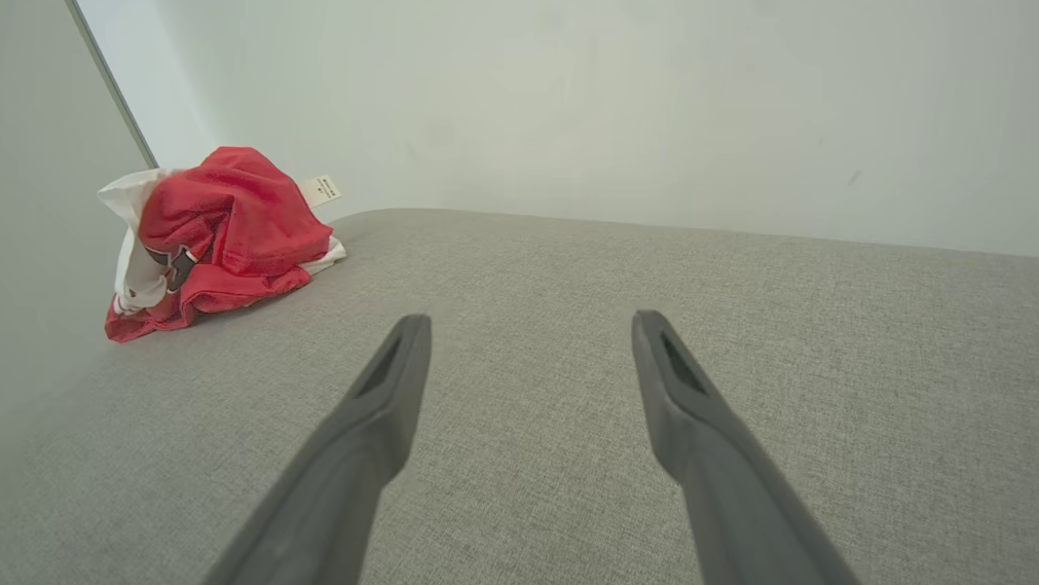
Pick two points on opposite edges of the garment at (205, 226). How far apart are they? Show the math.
True span ≈ 11.2 cm
Edges: (188, 169), (230, 309)
Span in the image = √((230 - 188)² + (309 - 169)²) = 146 px
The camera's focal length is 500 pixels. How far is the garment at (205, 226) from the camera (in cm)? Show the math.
Distance from the camera = focal length × true span / span in the image = 500 × 11.2 / 146 = 38.4 cm
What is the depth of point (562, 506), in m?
0.20
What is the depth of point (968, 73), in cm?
39.3
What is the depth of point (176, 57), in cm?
95.2
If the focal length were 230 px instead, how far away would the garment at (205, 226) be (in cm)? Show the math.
Distance from the camera = focal length × true span / span in the image = 230 × 11.2 / 146 = 17.6 cm
